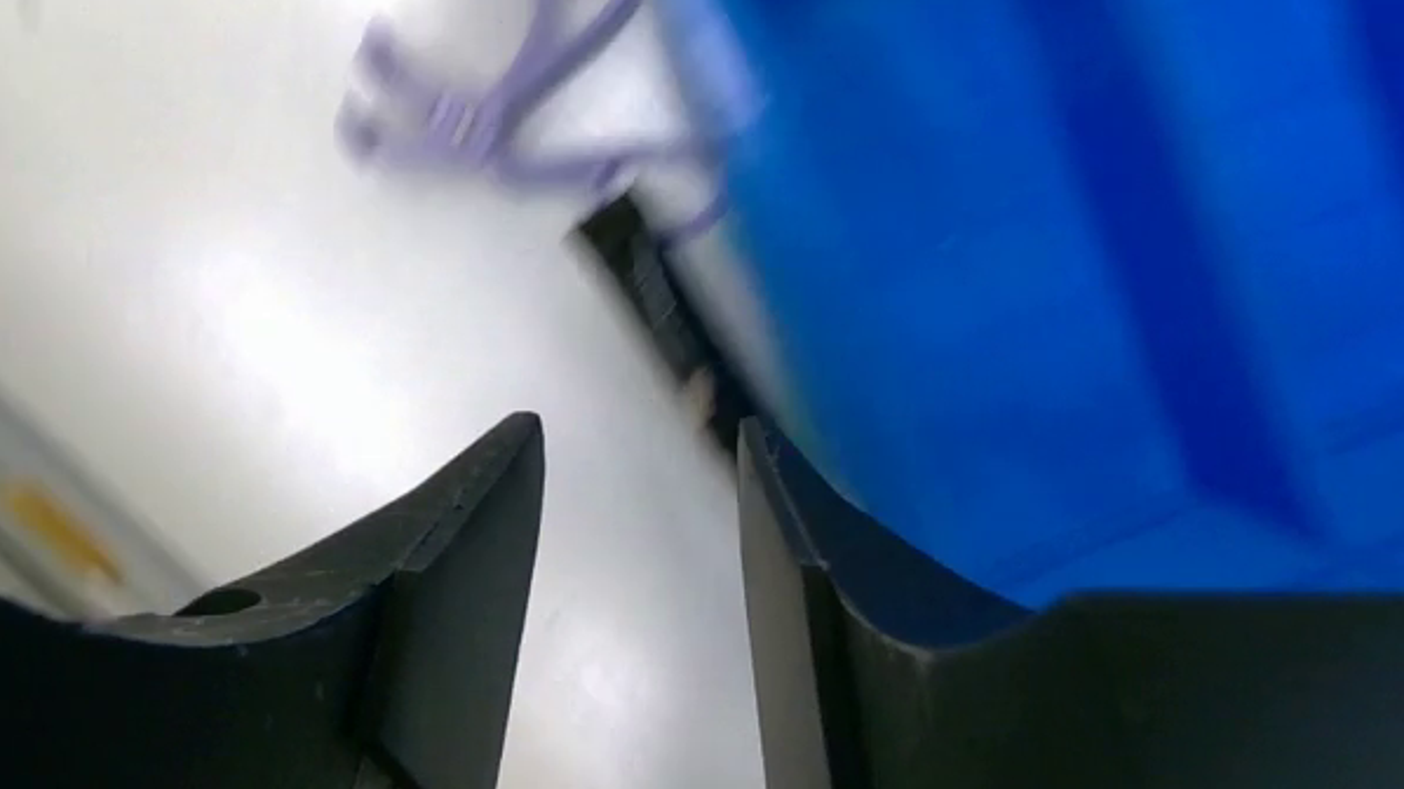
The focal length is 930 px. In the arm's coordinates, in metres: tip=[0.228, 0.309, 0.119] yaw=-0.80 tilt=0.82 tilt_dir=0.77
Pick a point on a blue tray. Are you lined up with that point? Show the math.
Blue tray: pixel (1036, 41)
Spot straight below the gripper: (653, 370)
Error right in the image ~ 0.101 m
Error up in the image ~ 0.088 m
Image right, in the arm's axes = (cos(yaw), sin(yaw)) = (cos(-0.80), sin(-0.80)) = (0.697, -0.717)
Image up, in the arm's axes = (-sin(yaw), cos(yaw)) = (0.717, 0.697)
Move = error right * image right + error up * image up = 0.101 * (0.697, -0.717) + 0.088 * (0.717, 0.697) = (0.133, -0.011) m
New position = tip + move = (0.228, 0.309) + (0.133, -0.011) = (0.361, 0.298) m
Length of the move = sqrt(0.133**2 + (-0.011)**2) = 0.133 m
Lined up (within 0.02 m)? 0.133 >= 0.02, so no
